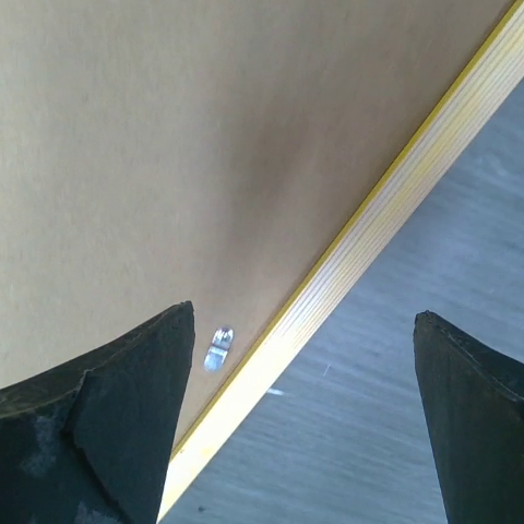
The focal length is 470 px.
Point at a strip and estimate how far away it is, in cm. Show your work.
Location: (391, 209)
Edge pixels: (341, 232), (374, 259)
Apparent size = sqrt((374 - 341)^2 + (259 - 232)^2) = 43 px
True size: about 1.8 cm
Depth = focal length * true size / apparent size = 470 * 1.8 / 43 = 19.7 cm
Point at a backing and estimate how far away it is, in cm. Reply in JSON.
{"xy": [116, 142], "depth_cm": 17.7}
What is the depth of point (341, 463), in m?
0.248
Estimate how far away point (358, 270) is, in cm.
19.4
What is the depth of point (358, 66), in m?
0.163
